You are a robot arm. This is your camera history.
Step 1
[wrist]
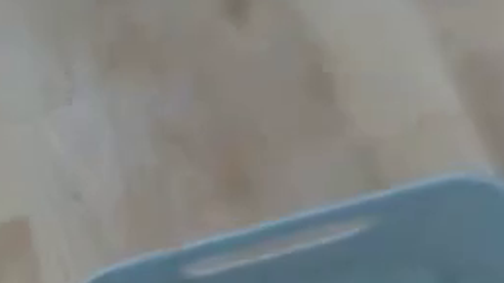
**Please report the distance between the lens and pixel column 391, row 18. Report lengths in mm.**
281 millimeters or so.

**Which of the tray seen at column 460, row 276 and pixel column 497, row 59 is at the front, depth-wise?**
The tray seen at column 460, row 276.

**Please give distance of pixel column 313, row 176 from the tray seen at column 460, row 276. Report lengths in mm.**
They're about 65 millimeters apart.

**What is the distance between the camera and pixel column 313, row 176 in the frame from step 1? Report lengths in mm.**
Maybe 257 millimeters.

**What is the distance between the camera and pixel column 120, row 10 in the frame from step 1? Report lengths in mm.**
287 millimeters, roughly.

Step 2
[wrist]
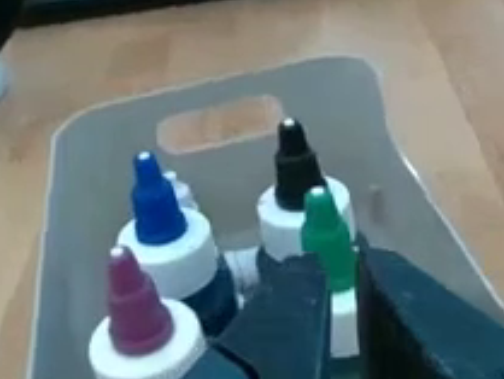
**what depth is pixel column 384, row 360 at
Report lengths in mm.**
90 millimeters or so.

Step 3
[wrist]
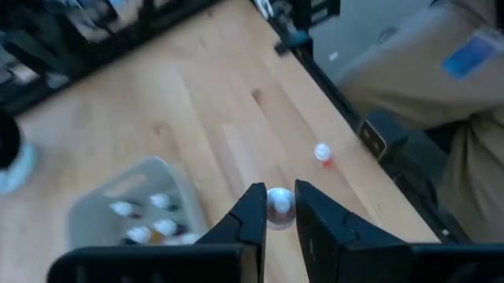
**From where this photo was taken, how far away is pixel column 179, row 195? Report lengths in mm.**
Roughly 349 millimeters.

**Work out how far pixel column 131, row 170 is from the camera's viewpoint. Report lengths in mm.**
Around 299 millimeters.

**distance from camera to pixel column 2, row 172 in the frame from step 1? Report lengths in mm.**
Pixel column 2, row 172 in the frame from step 1 sits about 260 millimeters away.

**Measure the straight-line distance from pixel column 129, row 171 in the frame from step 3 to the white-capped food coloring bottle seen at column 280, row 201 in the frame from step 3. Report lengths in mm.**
Approximately 255 millimeters.

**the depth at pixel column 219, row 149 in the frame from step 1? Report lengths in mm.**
261 millimeters.

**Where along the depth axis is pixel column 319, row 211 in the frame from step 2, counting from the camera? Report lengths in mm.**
Roughly 185 millimeters.

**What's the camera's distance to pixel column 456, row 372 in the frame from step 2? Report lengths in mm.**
It's about 71 millimeters away.

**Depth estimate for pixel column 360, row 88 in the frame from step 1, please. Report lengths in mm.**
The depth is 270 millimeters.

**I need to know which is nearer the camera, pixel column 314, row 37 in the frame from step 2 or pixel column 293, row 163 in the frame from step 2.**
Looks like pixel column 293, row 163 in the frame from step 2.

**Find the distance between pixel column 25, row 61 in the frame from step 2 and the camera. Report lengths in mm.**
Roughly 625 millimeters.

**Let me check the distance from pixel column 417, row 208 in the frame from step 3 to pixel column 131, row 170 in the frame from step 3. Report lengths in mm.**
Estimated: 328 millimeters.

